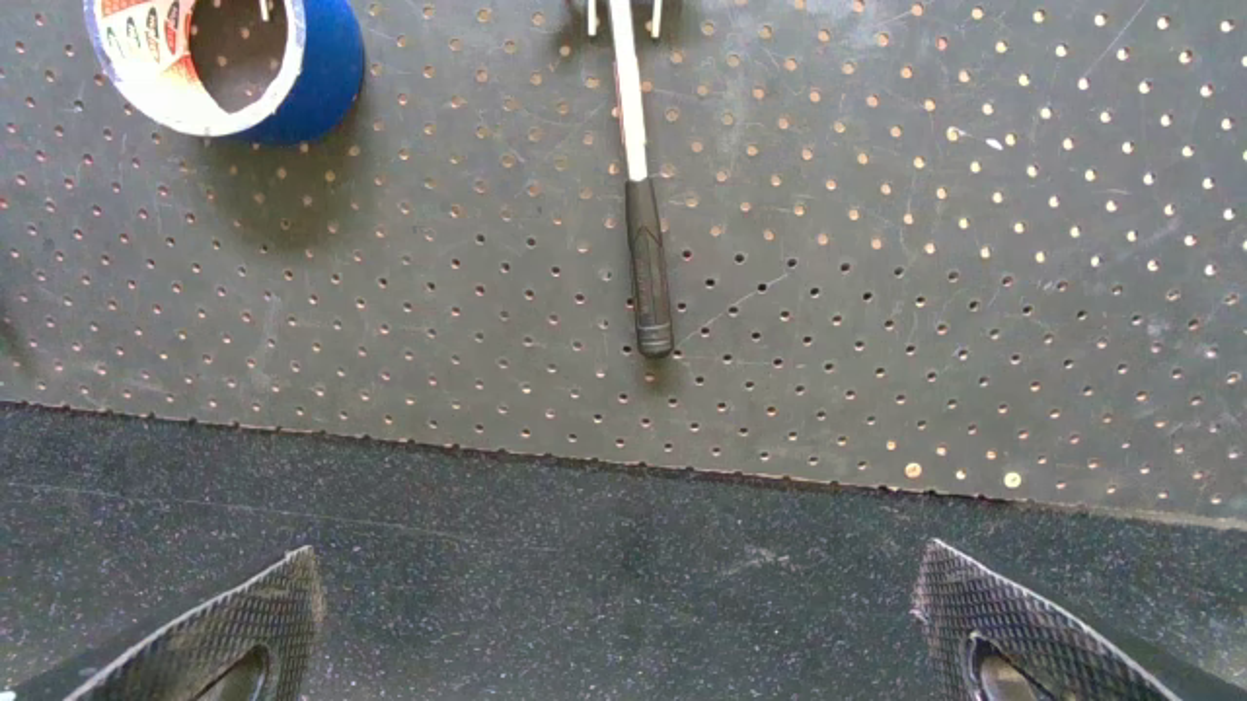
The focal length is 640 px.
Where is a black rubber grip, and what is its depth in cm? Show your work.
Location: (651, 300)
Edges: (638, 182), (657, 357)
Size in pixels = sqrt((657 - 638)^2 + (357 - 182)^2) = 176 px
True size: about 8.5 cm
Depth = focal length * true size / size in pixels = 640 * 8.5 / 176 = 30.9 cm
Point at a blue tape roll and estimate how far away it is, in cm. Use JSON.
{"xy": [158, 76], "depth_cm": 27.8}
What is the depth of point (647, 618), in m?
0.268
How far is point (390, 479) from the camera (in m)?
0.334
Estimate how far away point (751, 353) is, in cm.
32.3
